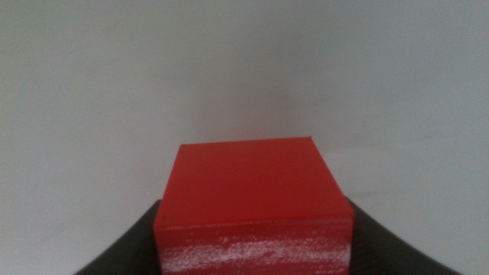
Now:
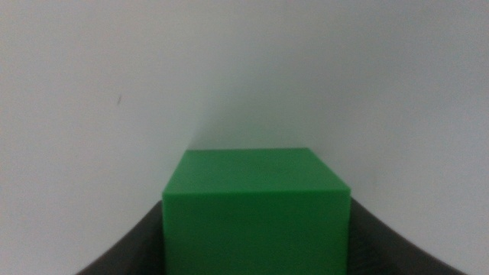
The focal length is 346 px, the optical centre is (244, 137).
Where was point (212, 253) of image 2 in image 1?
out of view
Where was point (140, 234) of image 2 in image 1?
on the gripper
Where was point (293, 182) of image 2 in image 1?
moved
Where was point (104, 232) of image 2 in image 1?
out of view
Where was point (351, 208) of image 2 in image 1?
on the gripper
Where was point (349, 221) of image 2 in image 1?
on the gripper
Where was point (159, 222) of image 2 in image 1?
on the gripper
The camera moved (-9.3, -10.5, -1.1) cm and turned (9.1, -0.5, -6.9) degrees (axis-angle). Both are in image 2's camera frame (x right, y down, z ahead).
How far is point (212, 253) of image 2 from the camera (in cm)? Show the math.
Match in image 1: out of view, so can't triangulate
Estimated depth ≈ 9.2 cm
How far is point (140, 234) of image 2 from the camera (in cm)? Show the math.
Match in image 1: it moves with the camera, so can't triangulate
Estimated depth ≈ 9.3 cm
